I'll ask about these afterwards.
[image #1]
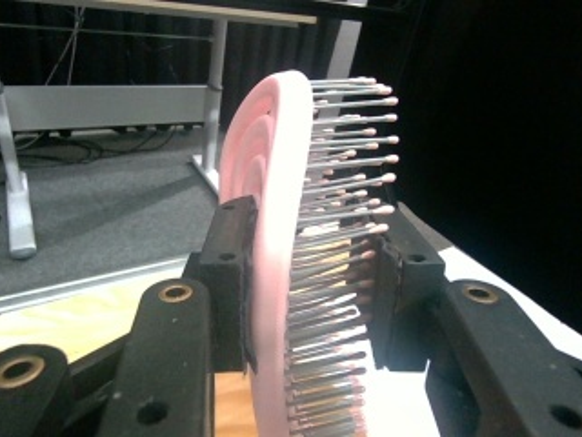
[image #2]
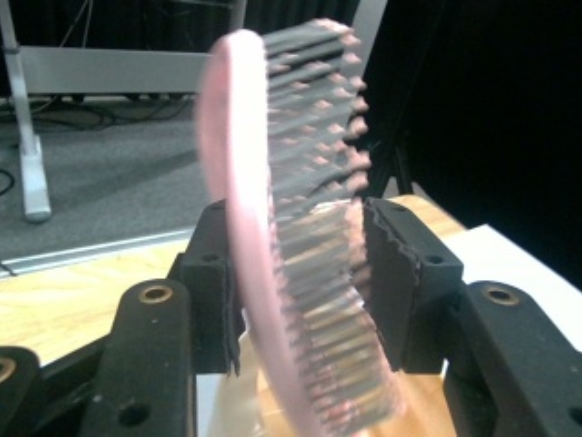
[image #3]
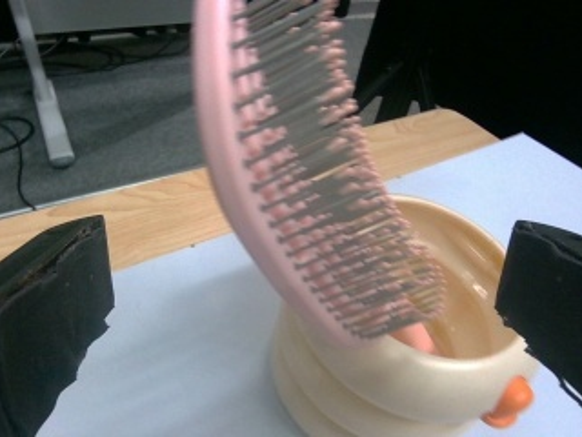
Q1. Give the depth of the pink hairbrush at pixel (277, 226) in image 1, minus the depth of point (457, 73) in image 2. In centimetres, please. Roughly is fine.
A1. -121 centimetres

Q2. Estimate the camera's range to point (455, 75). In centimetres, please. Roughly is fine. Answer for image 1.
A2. 122 centimetres

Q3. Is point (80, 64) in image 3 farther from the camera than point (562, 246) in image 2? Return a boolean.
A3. true

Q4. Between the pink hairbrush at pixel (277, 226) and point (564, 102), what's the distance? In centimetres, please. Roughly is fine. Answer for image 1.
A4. 120 centimetres

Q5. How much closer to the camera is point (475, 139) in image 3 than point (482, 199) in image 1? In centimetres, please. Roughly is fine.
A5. 78 centimetres

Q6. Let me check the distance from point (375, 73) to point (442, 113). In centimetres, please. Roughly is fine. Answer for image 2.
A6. 27 centimetres

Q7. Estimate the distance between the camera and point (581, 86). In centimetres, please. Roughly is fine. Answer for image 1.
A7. 99 centimetres

